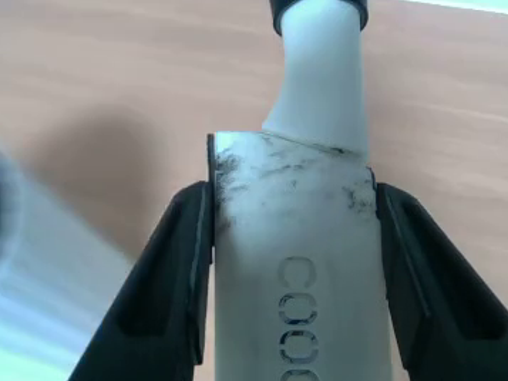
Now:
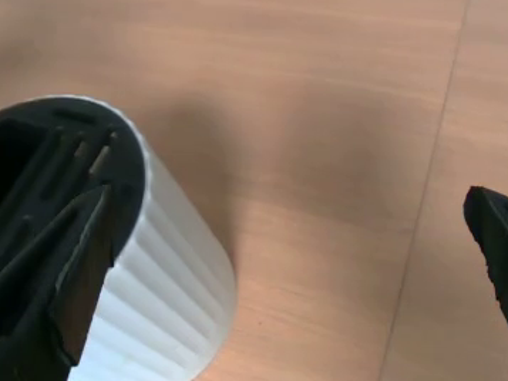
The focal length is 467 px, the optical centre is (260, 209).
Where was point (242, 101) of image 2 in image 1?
[170, 119]
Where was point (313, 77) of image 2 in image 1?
[242, 97]
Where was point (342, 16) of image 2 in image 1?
[275, 35]
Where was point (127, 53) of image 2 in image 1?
[61, 64]
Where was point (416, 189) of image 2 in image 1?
hidden
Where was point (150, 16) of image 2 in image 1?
[86, 27]
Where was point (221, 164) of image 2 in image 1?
[143, 183]
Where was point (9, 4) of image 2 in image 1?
out of view
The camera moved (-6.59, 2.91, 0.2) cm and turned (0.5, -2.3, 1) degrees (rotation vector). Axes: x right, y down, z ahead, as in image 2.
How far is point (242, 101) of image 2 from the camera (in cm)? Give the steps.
In image 1: (170, 119)
Lens distortion: small
Corrected for the turn = (170, 119) rotated by (-0.5, 2.3, -1) degrees = (188, 125)
Shift in x = 188 - 242 = -54 px
Pixels from centre = 188 - 260 = -72 px
Depth = (focal length * move right - pixels from centre * move ahead) / shift = (467 * (-6.59) - (-72) * 0.2) / (-54) = (-3077.53 - (-14.4)) / (-54) = -3063.13 / (-54) = 56.7 cm
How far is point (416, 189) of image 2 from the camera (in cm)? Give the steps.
In image 1: hidden, so can't triangulate
Depth by eye ≈ 46.6 cm
